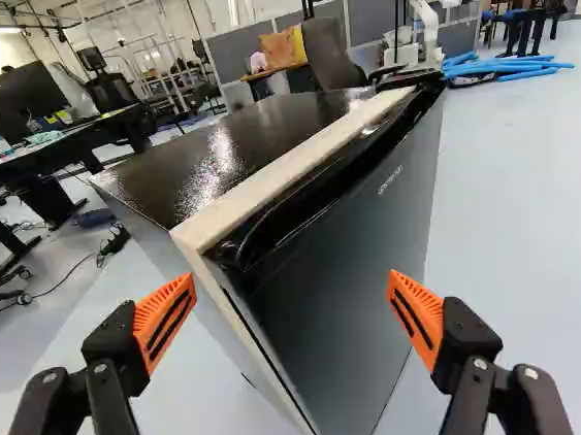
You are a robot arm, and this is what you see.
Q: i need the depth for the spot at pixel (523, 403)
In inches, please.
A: 3.5 inches.
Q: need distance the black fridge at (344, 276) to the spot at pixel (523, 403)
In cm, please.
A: 19.8 centimetres.
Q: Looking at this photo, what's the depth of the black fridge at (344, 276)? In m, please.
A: 0.286 metres.
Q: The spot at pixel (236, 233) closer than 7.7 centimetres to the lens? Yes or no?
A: No.
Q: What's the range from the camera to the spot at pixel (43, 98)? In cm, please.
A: 141.1 centimetres.
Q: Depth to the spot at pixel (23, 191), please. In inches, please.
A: 85.5 inches.
